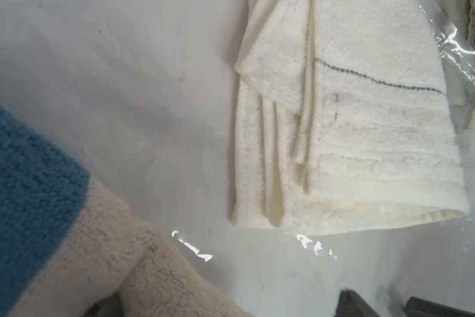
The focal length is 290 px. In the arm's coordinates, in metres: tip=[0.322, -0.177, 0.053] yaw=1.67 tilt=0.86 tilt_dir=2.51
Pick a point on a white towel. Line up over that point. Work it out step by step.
White towel: pixel (358, 81)
Spot straight below the gripper: (200, 286)
Offset right in the picture ≈ 0.119 m
Offset up in the picture ≈ 0.084 m
Picture right, in the arm's axes = (cos(yaw), sin(yaw)) = (cos(1.67), sin(1.67)) = (-0.099, 0.995)
Picture up, in the arm's axes = (-sin(yaw), cos(yaw)) = (-0.995, -0.099)
Move = offset right · picture right + offset up · picture up = 0.119 · (-0.099, 0.995) + 0.084 · (-0.995, -0.099) = (-0.095, 0.110) m
Target = tip + move = (0.322, -0.177) + (-0.095, 0.110) = (0.227, -0.067) m
Distance to move = √((-0.095)² + 0.110²) = 0.145 m
Lined up before the move (within 0.02 m)? 0.145 ≥ 0.02, so no
